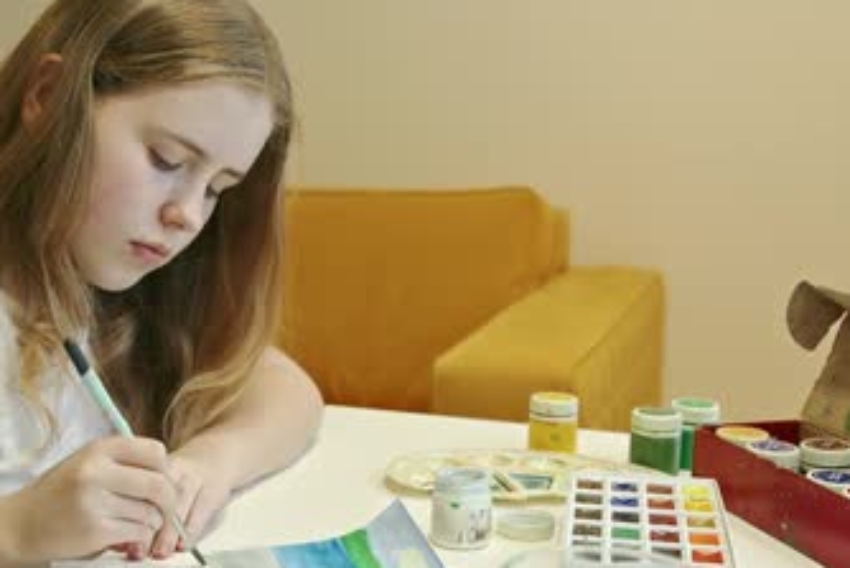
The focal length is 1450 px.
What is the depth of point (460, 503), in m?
1.12
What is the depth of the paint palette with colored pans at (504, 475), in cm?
129.6
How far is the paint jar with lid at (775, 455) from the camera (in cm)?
118.8
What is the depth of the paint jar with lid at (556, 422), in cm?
136.0
